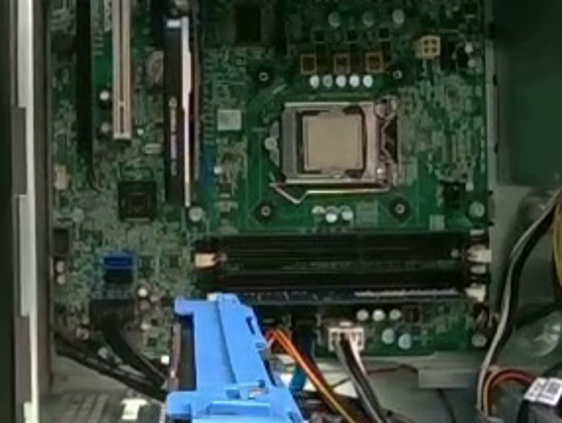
I want the one farther from the camera, the spot at (65, 333) or the spot at (443, 418).
=> the spot at (443, 418)
From this vantage point, how far off is the spot at (421, 246), in mm?
=> 443 mm
depth from camera for the spot at (295, 132)
(Unit: mm)
=> 431 mm
